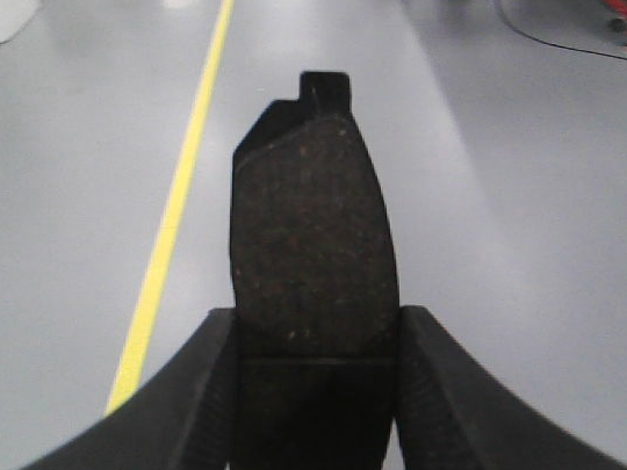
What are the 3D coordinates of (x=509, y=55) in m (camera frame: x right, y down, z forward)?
(0.895, -0.826, 2.587)

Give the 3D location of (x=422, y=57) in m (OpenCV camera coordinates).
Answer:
(0.506, -0.831, 2.634)

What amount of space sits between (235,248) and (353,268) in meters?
0.026

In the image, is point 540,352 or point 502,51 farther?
point 502,51

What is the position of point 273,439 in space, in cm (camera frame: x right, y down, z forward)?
(-0.9, 4.5, 12.9)

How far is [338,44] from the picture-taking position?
9.245 feet

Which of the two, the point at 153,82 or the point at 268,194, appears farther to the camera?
the point at 153,82

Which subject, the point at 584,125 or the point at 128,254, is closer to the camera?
the point at 128,254

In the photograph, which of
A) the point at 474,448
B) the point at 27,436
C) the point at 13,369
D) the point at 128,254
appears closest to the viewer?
the point at 474,448

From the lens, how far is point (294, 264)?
124 mm

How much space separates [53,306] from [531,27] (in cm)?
249.4

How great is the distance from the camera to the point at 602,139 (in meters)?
1.990

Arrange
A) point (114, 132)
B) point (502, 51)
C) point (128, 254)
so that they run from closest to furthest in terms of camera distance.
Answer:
1. point (128, 254)
2. point (114, 132)
3. point (502, 51)

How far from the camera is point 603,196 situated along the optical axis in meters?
1.751

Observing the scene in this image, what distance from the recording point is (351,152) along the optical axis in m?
0.125

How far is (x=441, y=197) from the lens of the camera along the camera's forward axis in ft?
5.944

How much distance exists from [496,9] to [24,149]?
7.896 feet

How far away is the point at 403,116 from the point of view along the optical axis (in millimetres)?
2227

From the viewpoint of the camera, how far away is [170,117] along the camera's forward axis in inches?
92.36

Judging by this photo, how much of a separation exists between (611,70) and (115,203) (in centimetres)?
205.5

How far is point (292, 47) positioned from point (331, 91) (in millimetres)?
2850

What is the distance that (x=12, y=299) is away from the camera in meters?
1.596

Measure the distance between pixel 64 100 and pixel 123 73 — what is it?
12.64 inches
